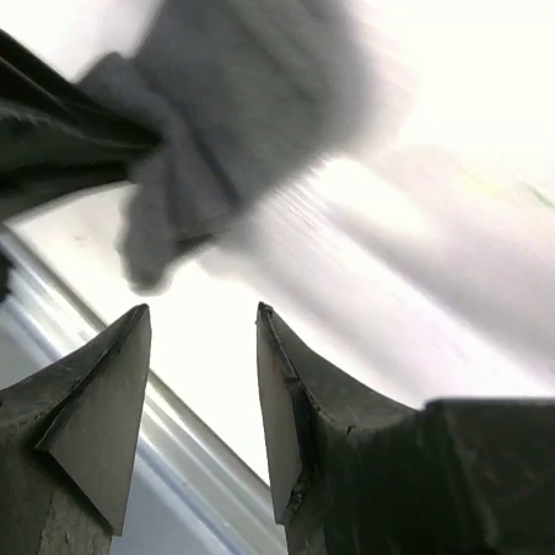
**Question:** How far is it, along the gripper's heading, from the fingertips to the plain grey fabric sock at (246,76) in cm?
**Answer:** Roughly 9.1 cm ahead of the tips.

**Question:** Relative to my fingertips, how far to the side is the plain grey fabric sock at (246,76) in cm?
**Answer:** Something like 1.5 cm right.

